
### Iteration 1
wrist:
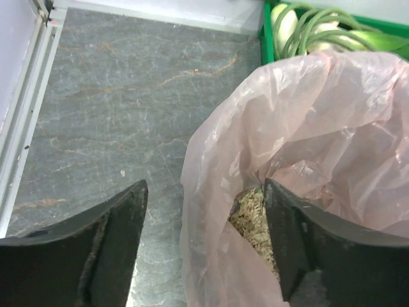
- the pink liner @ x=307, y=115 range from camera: 20.8 centimeters.
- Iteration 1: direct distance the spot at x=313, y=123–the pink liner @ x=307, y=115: 1.1 centimeters.

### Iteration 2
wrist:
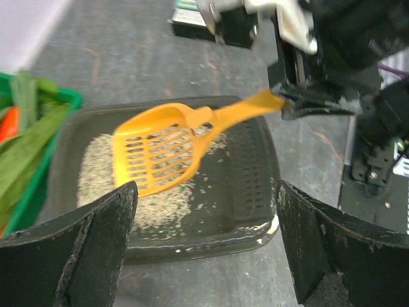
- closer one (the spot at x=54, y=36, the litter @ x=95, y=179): The litter @ x=95, y=179.
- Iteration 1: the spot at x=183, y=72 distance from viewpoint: 48.5 centimeters.
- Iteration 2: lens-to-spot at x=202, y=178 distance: 46.4 centimeters.
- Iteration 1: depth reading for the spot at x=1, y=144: 39.0 centimeters.
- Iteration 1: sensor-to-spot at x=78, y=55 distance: 45.8 centimeters.
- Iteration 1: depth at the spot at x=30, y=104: 41.7 centimeters.
